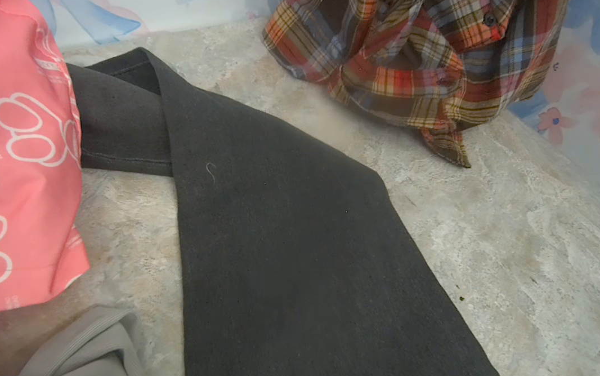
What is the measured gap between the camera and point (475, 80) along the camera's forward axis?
381mm

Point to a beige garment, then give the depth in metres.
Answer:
[87, 365], 0.187 metres

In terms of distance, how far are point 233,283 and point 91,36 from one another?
322 millimetres

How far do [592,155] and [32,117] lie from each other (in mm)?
610

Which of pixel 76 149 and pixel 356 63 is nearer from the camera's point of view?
pixel 76 149

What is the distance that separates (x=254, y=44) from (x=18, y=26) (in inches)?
10.58

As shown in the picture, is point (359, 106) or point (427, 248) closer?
point (427, 248)

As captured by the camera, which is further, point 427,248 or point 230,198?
point 427,248

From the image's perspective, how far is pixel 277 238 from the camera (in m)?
0.288

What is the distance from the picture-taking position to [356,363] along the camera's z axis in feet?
0.800

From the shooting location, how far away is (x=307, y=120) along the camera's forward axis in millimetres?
393

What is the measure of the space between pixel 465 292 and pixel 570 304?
9.9 centimetres

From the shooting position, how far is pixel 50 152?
20.6 centimetres

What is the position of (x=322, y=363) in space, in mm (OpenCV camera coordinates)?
(14, 106, 239)

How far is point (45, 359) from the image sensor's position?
19.1 cm

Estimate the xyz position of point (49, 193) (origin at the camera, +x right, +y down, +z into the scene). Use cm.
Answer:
(-13.4, 0.3, 19.9)

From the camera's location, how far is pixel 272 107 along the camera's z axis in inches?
15.45

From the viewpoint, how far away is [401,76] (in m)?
0.380
